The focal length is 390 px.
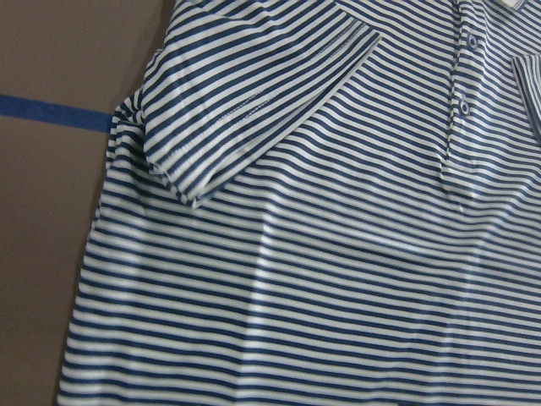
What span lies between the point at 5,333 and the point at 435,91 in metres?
0.292

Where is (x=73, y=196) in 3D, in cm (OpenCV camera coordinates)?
(-9.4, -0.4, 18.7)

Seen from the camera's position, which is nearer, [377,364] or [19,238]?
[19,238]

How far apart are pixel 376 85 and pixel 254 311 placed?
165 millimetres

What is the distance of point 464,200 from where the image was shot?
0.276 m

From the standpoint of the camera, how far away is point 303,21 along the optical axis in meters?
0.244

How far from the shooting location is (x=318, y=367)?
220mm

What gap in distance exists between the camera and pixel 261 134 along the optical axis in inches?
8.74

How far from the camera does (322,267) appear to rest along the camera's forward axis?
229mm

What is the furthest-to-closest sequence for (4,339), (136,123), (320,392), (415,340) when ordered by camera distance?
(415,340)
(320,392)
(136,123)
(4,339)

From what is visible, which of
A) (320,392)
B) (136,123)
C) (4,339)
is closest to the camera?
(4,339)

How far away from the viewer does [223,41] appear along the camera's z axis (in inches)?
8.28

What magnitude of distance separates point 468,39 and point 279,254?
0.704ft

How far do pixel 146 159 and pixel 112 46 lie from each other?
62mm

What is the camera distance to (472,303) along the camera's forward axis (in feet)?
0.861

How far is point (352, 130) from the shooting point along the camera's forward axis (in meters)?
0.250

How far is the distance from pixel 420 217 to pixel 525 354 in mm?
125

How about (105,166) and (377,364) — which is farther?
(377,364)

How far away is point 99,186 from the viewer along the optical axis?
0.192 meters

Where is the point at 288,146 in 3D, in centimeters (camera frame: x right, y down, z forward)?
(1.0, -3.4, 22.8)

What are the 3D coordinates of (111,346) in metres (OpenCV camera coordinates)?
(-0.074, 0.066, 0.183)

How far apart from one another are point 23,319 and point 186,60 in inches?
5.60
